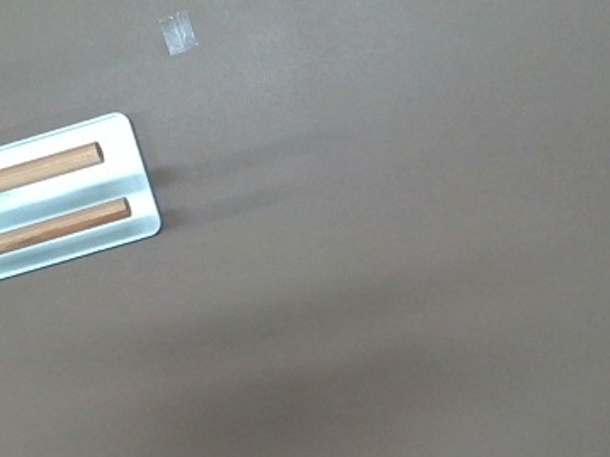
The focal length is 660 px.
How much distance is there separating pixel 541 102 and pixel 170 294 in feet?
1.163

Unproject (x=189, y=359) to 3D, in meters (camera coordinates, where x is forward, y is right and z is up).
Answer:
(0.576, -0.103, -0.117)

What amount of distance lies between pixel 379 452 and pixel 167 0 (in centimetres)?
43.3

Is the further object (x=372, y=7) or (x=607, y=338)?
(x=607, y=338)

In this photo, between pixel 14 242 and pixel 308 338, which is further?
pixel 308 338

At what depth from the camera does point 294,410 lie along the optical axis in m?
0.586

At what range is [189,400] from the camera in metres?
0.581

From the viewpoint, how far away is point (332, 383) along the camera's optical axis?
585 millimetres

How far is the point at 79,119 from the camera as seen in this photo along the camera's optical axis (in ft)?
1.804

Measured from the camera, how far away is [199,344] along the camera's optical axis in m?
0.575

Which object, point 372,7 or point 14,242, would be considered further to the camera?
point 372,7

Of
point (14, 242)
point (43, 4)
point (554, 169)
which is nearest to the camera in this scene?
point (14, 242)

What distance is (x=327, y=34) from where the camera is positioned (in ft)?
1.815

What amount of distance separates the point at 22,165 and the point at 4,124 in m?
0.145

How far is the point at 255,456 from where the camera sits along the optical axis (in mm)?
589

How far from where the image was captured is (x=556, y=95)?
568 millimetres

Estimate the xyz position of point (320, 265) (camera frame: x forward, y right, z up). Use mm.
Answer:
(573, 13, -33)

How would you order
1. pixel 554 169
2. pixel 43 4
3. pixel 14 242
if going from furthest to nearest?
1. pixel 554 169
2. pixel 43 4
3. pixel 14 242

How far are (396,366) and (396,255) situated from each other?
0.328ft

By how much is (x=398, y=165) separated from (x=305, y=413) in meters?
0.235

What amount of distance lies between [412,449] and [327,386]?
10.0cm

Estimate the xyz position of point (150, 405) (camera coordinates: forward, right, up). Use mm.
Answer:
(579, -140, -160)

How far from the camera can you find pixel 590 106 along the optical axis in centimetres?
57.0
